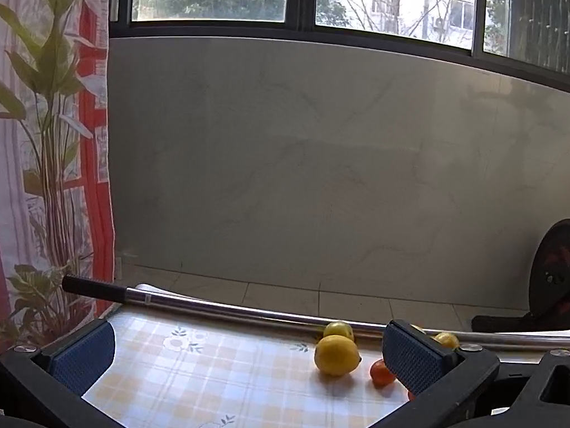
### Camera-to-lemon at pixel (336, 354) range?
52.8 cm

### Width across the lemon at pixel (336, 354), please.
6.2 cm

